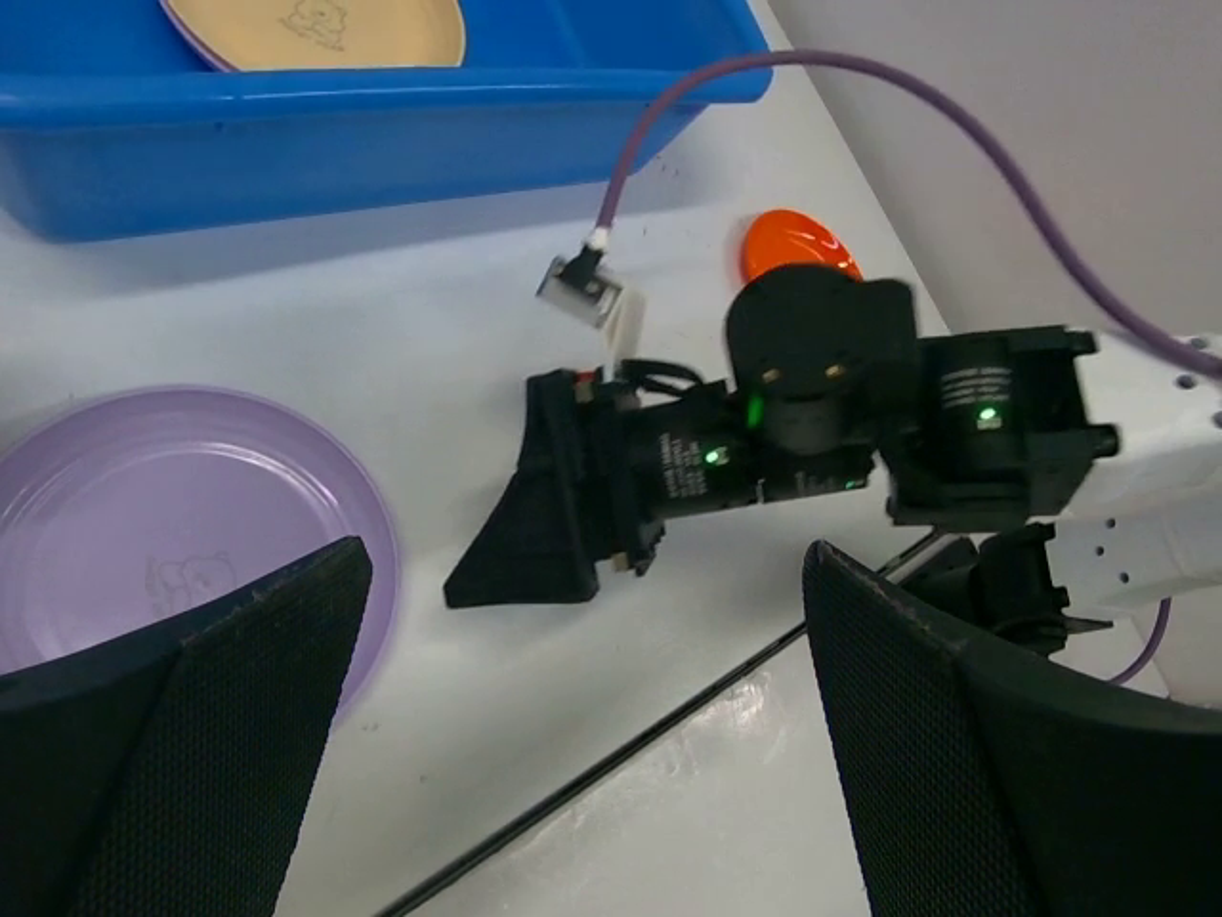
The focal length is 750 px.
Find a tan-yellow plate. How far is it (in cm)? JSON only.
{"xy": [239, 33], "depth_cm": 47.0}
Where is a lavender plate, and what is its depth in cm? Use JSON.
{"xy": [155, 501], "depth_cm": 38.0}
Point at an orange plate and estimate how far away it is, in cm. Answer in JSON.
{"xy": [783, 237], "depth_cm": 70.5}
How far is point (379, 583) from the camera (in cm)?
41.8
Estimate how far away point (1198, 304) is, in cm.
66.2
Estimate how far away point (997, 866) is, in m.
0.073
